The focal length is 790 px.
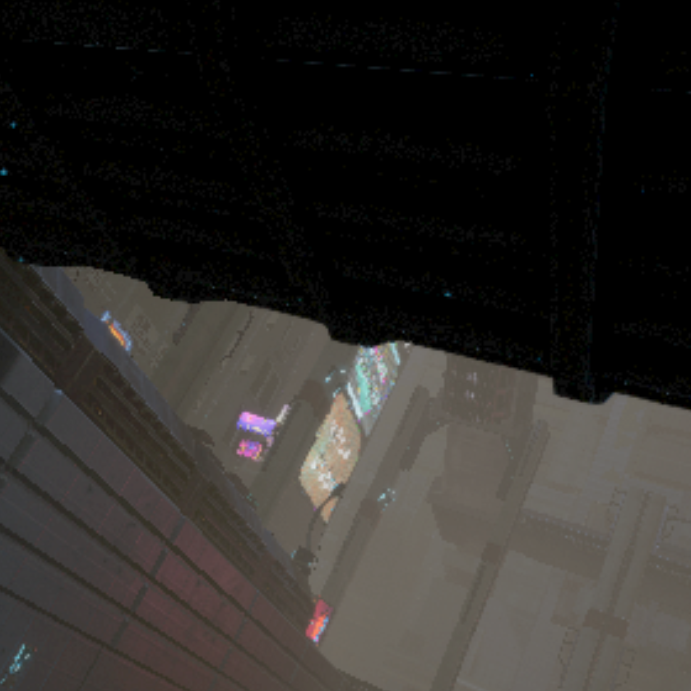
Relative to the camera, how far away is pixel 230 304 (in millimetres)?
27156

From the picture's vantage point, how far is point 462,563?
64611mm

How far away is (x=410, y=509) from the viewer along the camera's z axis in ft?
245

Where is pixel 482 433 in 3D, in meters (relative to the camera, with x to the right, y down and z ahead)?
(8.27, 5.60, 48.39)

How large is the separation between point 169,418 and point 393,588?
2320 inches

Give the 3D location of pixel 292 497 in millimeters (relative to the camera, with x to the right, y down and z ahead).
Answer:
(-3418, 9749, 48826)

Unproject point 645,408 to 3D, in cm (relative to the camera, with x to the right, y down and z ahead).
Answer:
(2464, 558, 6637)

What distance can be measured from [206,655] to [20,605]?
816cm

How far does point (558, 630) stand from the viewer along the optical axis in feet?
187

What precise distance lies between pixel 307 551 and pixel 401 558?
45038 millimetres

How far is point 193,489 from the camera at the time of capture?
20494 mm

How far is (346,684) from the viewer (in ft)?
112

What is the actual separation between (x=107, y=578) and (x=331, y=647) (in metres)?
58.5

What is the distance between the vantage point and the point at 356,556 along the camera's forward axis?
146 feet

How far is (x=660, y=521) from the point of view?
4833 cm

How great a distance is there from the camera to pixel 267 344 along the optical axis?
1622 inches
